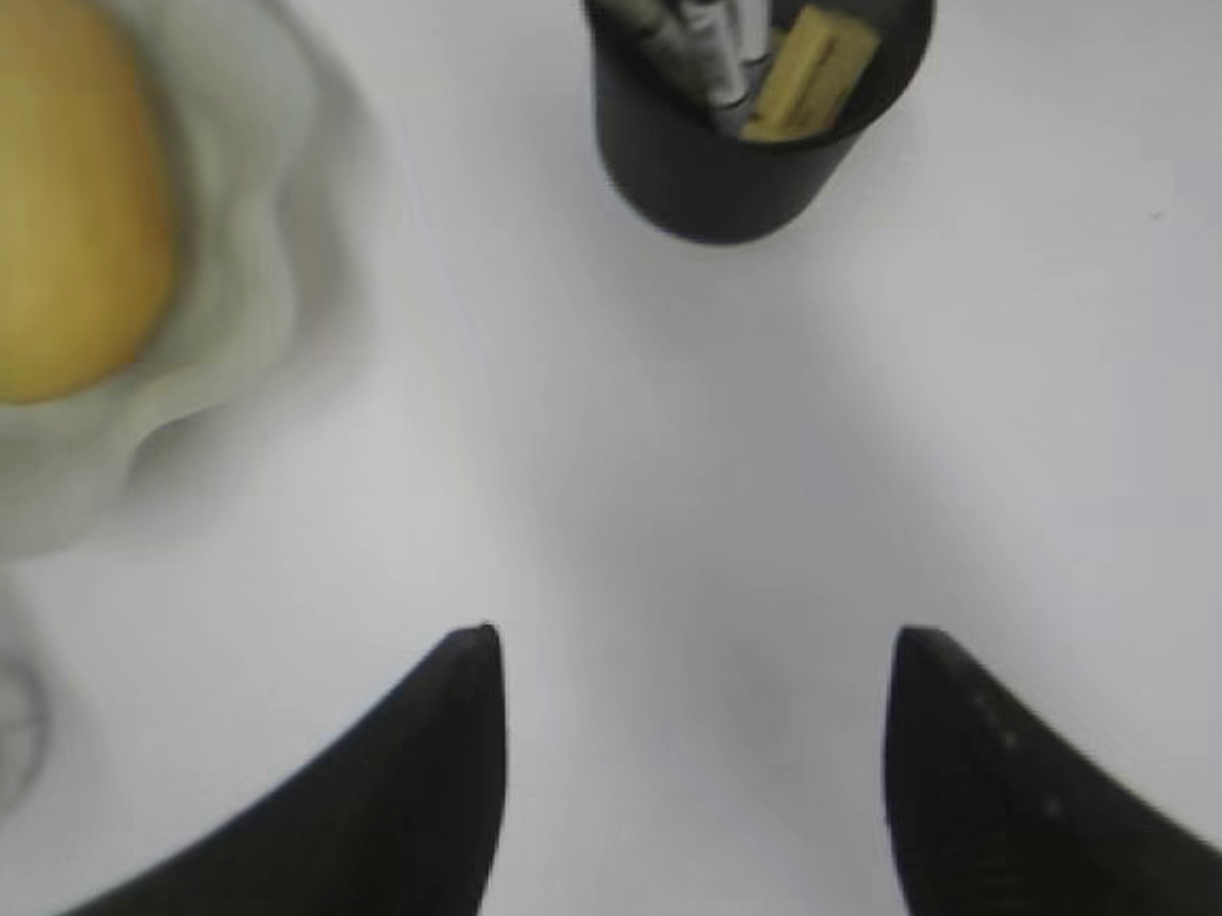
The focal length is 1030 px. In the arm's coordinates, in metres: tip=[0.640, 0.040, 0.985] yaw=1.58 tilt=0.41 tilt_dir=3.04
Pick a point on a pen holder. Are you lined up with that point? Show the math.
Pen holder: at (713, 160)
Going straight down, the gripper lands at: (650, 549)
Error right in the picture ≈ 0.013 m
Error up in the picture ≈ 0.102 m
Picture right, in the arm's axes = (cos(yaw), sin(yaw)) = (cos(1.58), sin(1.58)) = (-0.009, 1.000)
Picture up, in the arm's axes = (-sin(yaw), cos(yaw)) = (-1.000, -0.009)
Move = error right · picture right + error up · picture up = 0.013 · (-0.009, 1.000) + 0.102 · (-1.000, -0.009) = (-0.102, 0.012) m
Target = tip + move = (0.640, 0.040) + (-0.102, 0.012) = (0.538, 0.052) m
Length of the move = √((-0.102)² + 0.012²) = 0.103 m
Lined up (within 0.02 m)? 0.103 ≥ 0.02, so no
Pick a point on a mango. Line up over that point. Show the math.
Mango: at (63, 193)
Going straight down, the gripper lands at: (650, 549)
Error right in the picture ≈ -0.156 m
Error up in the picture ≈ 0.096 m
Picture right, in the arm's axes = (cos(yaw), sin(yaw)) = (cos(1.58), sin(1.58)) = (-0.009, 1.000)
Picture up, in the arm's axes = (-sin(yaw), cos(yaw)) = (-1.000, -0.009)
Move = error right · picture right + error up · picture up = -0.156 · (-0.009, 1.000) + 0.096 · (-1.000, -0.009) = (-0.095, -0.157) m
Target = tip + move = (0.640, 0.040) + (-0.095, -0.157) = (0.545, -0.117) m
Length of the move = √((-0.095)² + (-0.157)²) = 0.184 m
Lined up before the move (within 0.02 m)? 0.184 ≥ 0.02, so no
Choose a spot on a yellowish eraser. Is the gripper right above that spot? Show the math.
Yellowish eraser: at (812, 70)
Going straight down, the gripper lands at: (650, 549)
Error right in the picture ≈ 0.039 m
Error up in the picture ≈ 0.132 m
Picture right, in the arm's axes = (cos(yaw), sin(yaw)) = (cos(1.58), sin(1.58)) = (-0.009, 1.000)
Picture up, in the arm's axes = (-sin(yaw), cos(yaw)) = (-1.000, -0.009)
Move = error right · picture right + error up · picture up = 0.039 · (-0.009, 1.000) + 0.132 · (-1.000, -0.009) = (-0.132, 0.038) m
Target = tip + move = (0.640, 0.040) + (-0.132, 0.038) = (0.508, 0.078) m
Length of the move = √((-0.132)² + 0.038²) = 0.137 m
Lined up (within 0.02 m)? 0.137 ≥ 0.02, so no
